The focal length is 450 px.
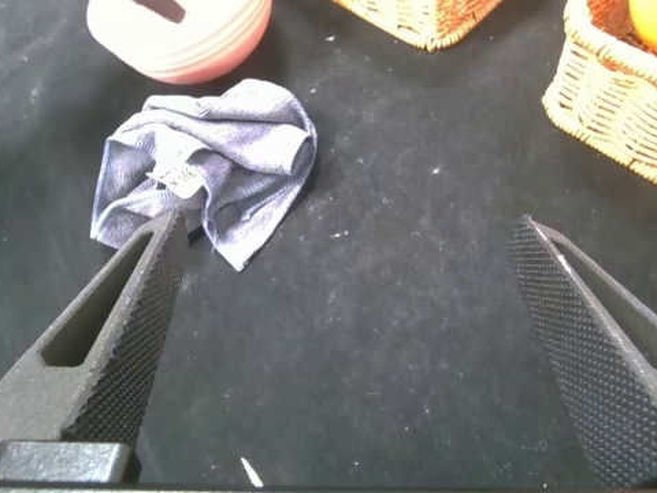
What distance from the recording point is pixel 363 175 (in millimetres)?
301

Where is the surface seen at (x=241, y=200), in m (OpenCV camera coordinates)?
(-0.060, -0.031, 0.305)

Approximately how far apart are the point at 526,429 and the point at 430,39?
265 mm

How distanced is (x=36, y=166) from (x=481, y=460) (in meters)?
0.413

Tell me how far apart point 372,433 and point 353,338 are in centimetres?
5.2

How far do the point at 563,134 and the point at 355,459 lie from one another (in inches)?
8.94

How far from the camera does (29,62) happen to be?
1.497 ft

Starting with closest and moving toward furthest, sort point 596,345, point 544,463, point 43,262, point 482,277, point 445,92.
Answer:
1. point 596,345
2. point 544,463
3. point 482,277
4. point 445,92
5. point 43,262

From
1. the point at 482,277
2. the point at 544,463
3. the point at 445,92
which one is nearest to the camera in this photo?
the point at 544,463

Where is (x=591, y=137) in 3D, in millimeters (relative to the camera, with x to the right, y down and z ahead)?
(155, -64, 265)

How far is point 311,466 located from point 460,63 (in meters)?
0.281

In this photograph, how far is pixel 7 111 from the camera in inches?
16.94

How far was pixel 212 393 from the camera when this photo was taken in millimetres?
263

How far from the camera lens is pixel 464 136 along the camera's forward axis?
0.294 m

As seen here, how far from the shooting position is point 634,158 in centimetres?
24.9

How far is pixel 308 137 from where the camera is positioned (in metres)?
0.298

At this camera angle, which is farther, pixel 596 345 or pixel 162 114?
pixel 162 114

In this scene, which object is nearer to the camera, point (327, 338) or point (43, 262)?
point (327, 338)

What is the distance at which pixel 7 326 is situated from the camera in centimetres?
32.2

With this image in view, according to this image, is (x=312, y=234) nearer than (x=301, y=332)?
No

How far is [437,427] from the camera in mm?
227

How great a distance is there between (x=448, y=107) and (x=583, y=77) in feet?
0.272

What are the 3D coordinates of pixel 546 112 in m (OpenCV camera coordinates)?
(0.139, -0.085, 0.287)
